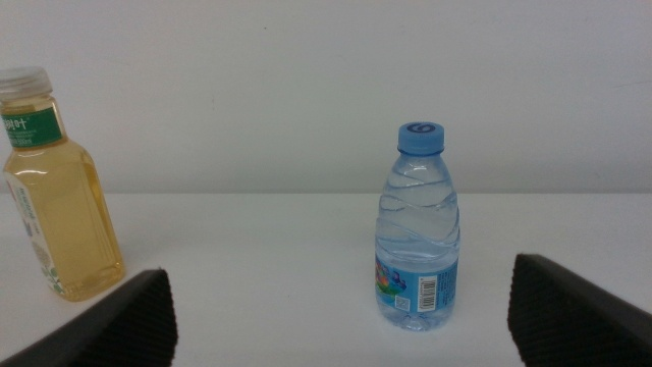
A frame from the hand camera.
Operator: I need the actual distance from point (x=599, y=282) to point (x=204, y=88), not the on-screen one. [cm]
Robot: That's roughly 50.9 cm.
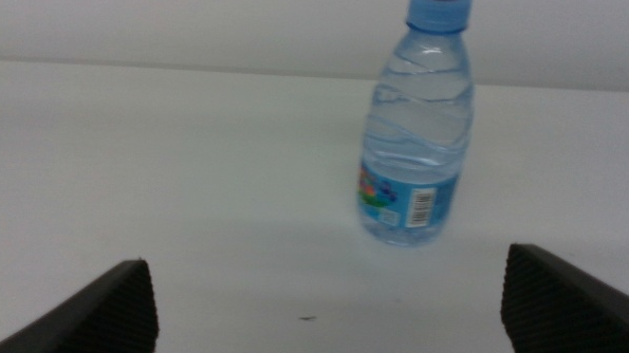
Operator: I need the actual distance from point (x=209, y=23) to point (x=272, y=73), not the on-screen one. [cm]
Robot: That's roughly 9.6 cm.
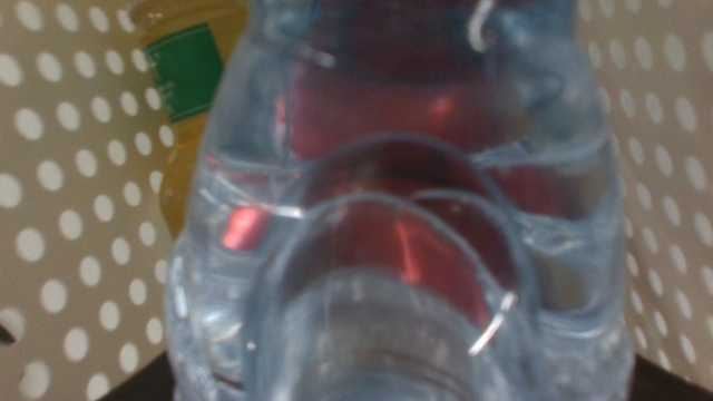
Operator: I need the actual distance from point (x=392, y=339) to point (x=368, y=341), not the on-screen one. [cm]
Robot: That's roughly 0.4 cm.
